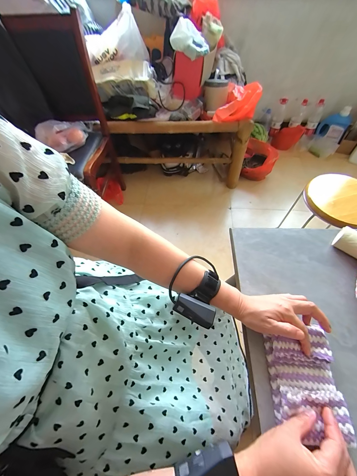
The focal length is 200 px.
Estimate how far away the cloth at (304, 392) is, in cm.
32.1
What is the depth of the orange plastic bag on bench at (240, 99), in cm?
107.6
